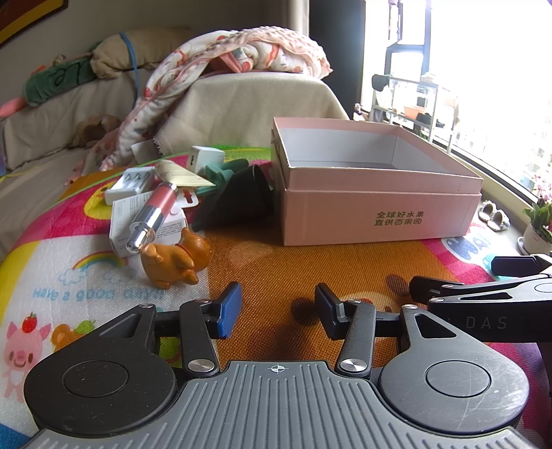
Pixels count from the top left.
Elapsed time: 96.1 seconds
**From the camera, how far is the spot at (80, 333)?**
about 125 mm

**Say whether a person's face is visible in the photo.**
No, no person's face is visible.

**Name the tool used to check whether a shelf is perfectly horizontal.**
A spirit level is used to check whether a shelf is horizontal.

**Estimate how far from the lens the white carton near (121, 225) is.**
about 190 mm

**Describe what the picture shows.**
A black gripper is over a table with a colorful printed covering that holds an open pink box and a cluster of small items, with a sofa and a bright window behind.

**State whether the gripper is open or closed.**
It is open.

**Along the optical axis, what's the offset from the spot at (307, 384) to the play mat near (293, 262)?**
about 144 mm

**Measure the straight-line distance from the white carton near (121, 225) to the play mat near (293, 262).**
about 147 mm

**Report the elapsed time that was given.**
The elapsed time is 96.1 seconds.

